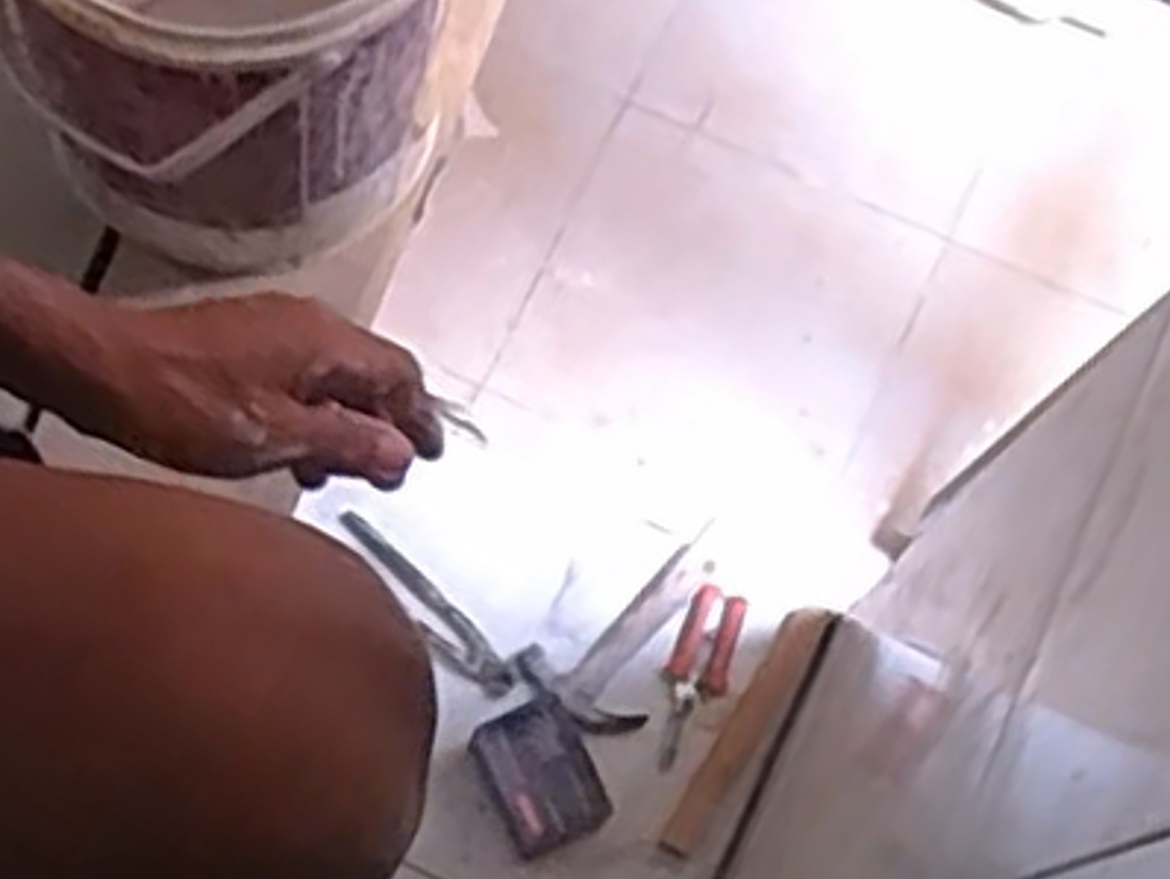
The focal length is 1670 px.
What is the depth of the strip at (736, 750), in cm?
148.8
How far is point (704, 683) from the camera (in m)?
1.484
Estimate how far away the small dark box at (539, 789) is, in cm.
143.7
